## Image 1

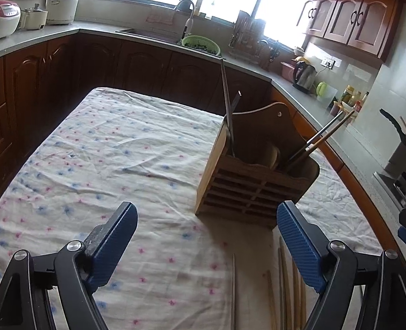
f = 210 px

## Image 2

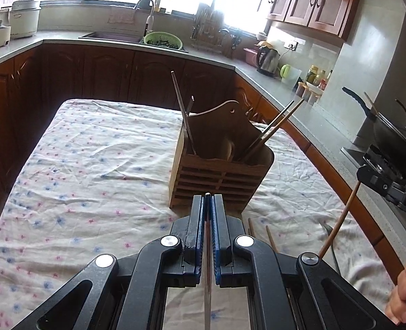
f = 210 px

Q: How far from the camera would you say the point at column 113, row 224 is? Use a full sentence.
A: In camera coordinates, the point at column 113, row 224 has a depth of 297 millimetres.
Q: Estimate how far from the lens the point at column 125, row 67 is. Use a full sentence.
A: The depth of the point at column 125, row 67 is 1238 millimetres.
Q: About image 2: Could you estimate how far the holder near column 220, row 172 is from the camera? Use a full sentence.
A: The camera is separated from the holder near column 220, row 172 by 322 millimetres.
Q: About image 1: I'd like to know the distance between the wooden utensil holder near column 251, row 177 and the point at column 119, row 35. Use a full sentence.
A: Going straight from the wooden utensil holder near column 251, row 177 to the point at column 119, row 35 covers 1340 millimetres.
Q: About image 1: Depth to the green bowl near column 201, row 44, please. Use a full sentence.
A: The depth at the green bowl near column 201, row 44 is 1493 millimetres.
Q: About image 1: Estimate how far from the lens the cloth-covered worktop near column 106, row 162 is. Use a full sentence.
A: The cloth-covered worktop near column 106, row 162 is at a depth of 335 millimetres.
